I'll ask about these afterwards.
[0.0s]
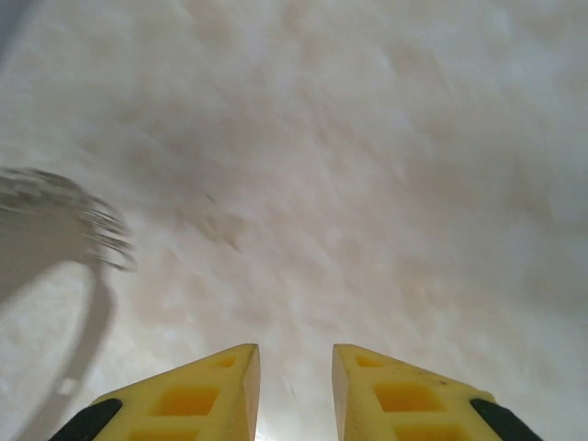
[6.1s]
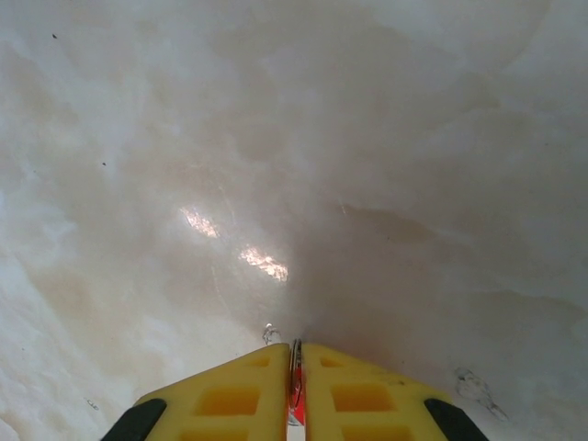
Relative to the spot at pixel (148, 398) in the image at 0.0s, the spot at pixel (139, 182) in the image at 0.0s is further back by 0.288m.
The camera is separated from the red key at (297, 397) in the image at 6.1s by 0.101m.
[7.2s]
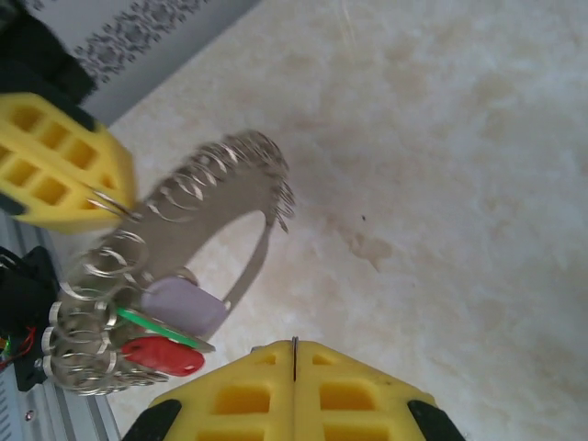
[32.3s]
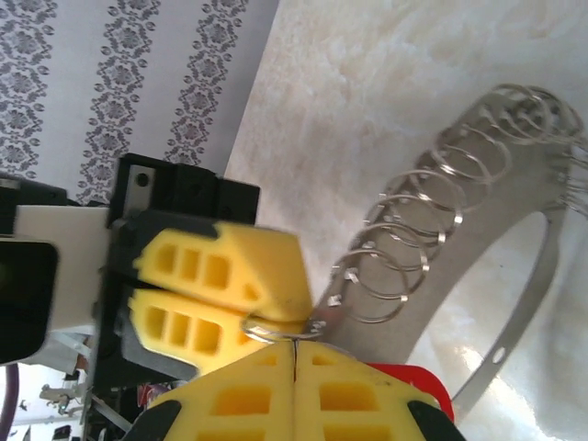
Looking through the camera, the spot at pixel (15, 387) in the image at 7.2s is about 0.392m away.
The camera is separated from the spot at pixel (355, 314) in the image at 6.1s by 0.094m.
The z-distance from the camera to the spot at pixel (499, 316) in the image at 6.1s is 0.083m.
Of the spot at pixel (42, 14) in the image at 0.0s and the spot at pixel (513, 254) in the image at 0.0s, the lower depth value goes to the spot at pixel (513, 254) in the image at 0.0s.
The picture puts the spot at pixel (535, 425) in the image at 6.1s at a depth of 0.087m.
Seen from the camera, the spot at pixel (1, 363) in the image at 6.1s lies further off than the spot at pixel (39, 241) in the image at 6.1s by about 0.024m.
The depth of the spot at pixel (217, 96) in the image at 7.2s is 0.554m.
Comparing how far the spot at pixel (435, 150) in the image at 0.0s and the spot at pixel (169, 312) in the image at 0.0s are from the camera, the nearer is the spot at pixel (435, 150) in the image at 0.0s.
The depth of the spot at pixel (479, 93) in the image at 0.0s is 0.249m.
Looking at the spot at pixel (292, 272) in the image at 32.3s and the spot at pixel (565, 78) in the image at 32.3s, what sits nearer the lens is the spot at pixel (292, 272) in the image at 32.3s.
